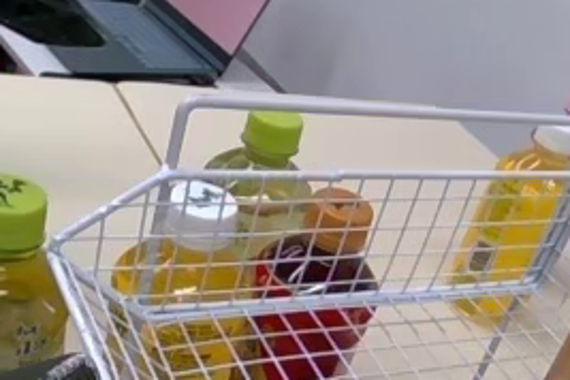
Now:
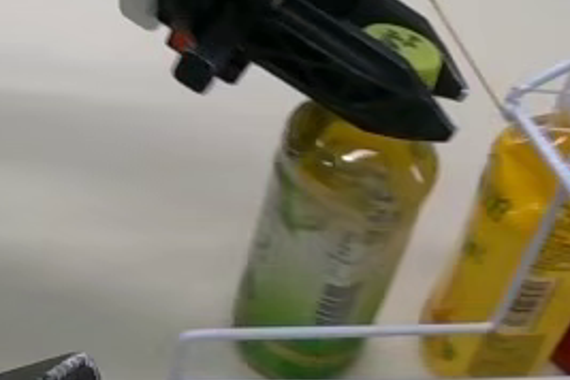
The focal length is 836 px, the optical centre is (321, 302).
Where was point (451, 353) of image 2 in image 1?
out of view
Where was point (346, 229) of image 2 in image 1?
out of view
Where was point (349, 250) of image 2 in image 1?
out of view
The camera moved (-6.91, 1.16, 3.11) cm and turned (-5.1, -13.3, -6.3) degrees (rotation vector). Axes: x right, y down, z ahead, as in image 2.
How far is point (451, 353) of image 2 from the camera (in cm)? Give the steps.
Same point in image 1: out of view, so can't triangulate
Depth ≈ 36.7 cm
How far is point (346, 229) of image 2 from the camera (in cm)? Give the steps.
Same point in image 1: out of view, so can't triangulate
Depth ≈ 30.4 cm
